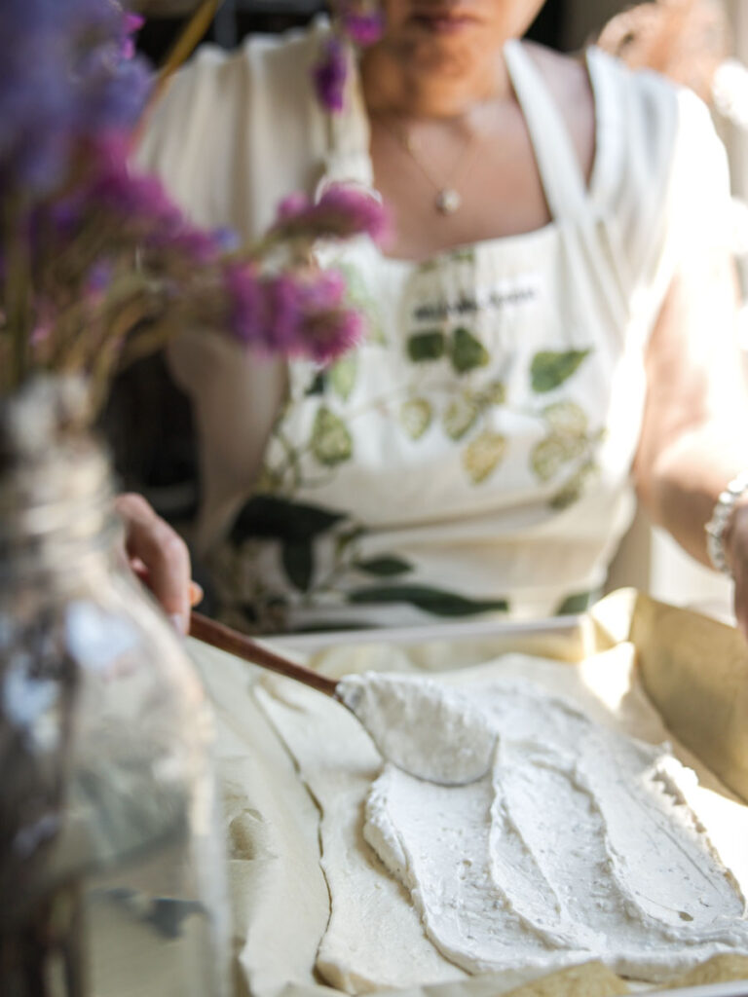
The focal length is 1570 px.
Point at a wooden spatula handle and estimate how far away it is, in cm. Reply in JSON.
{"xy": [255, 652], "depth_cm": 98.4}
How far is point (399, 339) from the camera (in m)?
1.222
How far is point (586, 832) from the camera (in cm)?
90.0
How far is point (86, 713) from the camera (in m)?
0.676
